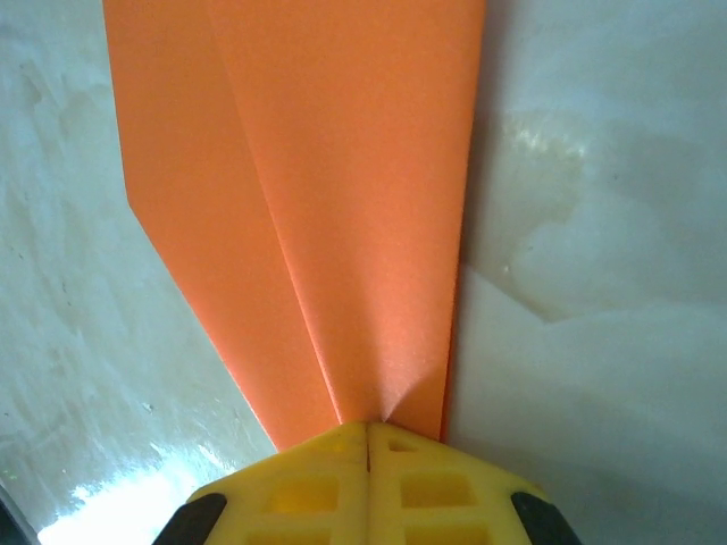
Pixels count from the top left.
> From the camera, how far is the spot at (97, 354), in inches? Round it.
~6 in
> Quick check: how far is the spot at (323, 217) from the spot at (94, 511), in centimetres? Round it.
~20 cm
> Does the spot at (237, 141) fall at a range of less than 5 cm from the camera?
no
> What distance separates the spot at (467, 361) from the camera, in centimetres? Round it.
~8 cm
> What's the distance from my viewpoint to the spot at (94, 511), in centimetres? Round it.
~20 cm
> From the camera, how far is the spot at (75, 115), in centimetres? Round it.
~13 cm
